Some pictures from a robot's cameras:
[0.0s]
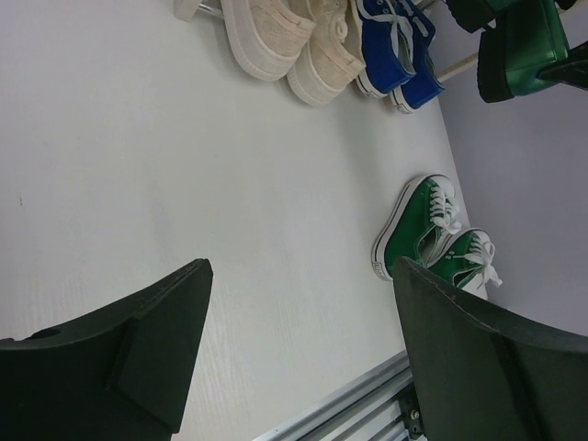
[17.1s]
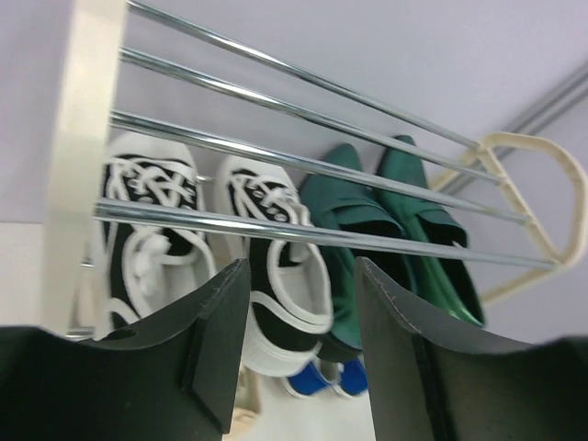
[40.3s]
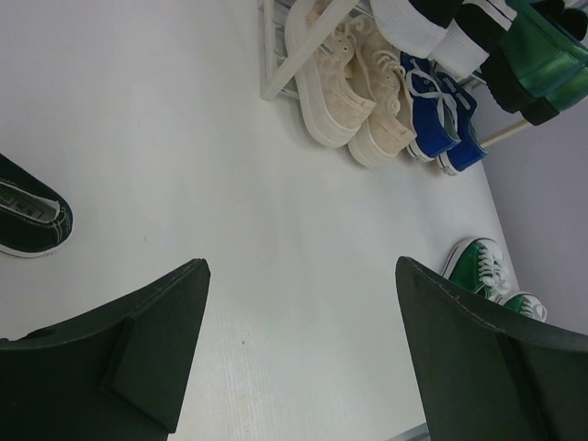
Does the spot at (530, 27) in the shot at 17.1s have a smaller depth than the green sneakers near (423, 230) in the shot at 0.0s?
yes
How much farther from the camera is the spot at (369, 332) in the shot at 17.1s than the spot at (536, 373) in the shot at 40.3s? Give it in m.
0.054 metres
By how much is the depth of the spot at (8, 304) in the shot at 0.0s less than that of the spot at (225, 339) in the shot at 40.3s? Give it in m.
0.110 metres
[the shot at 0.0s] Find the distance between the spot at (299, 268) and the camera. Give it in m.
approx. 0.461 metres
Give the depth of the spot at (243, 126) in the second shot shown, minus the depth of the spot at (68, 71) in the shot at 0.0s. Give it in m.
0.096 metres
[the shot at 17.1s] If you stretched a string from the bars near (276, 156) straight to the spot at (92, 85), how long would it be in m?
approx. 0.117 metres
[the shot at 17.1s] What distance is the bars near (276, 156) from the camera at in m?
approx. 0.231 metres
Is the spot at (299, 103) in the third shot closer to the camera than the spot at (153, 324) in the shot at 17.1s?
no
